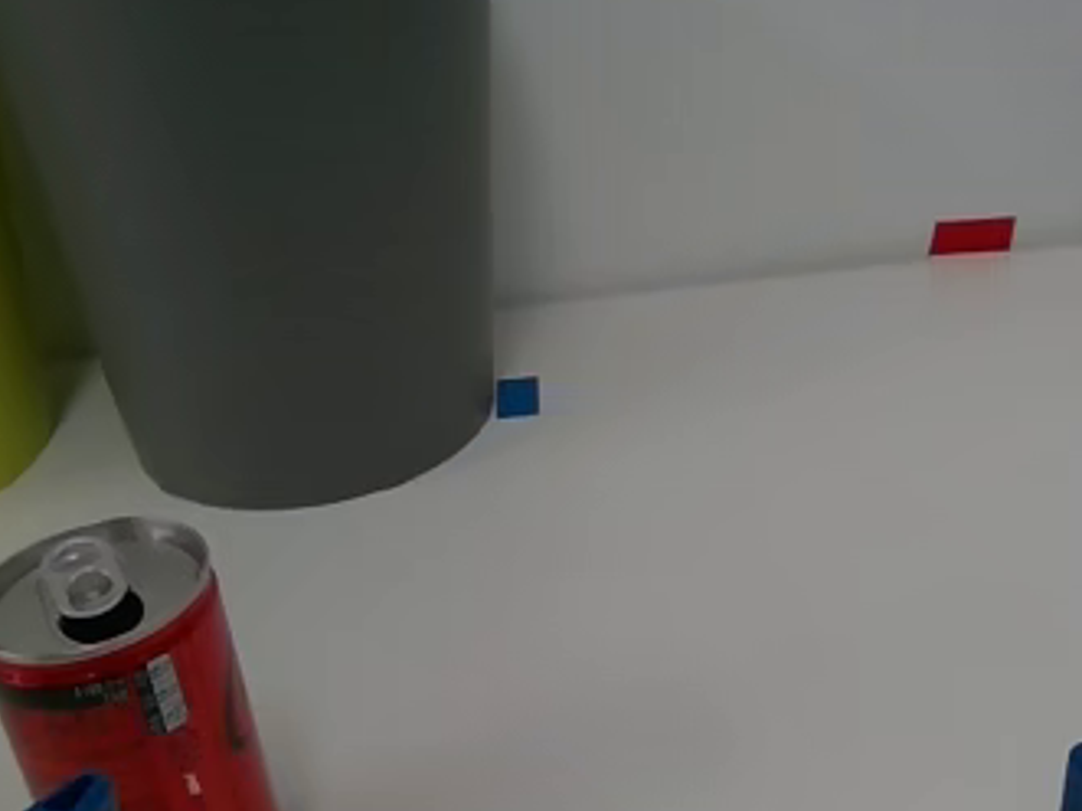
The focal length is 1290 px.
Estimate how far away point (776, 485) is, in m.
0.491
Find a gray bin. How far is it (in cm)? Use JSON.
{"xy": [263, 148], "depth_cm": 42.8}
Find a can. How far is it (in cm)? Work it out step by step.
Location: (125, 652)
Opposite edges: (26, 783), (249, 720)
Span in the image = sqrt((249 - 26)^2 + (783 - 720)^2) = 232 px
Physical span ≈ 4.9 cm
Depth = focal length * physical span / span in the image = 1290 * 4.9 / 232 = 27.2 cm
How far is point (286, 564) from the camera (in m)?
0.472
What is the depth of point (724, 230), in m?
0.661
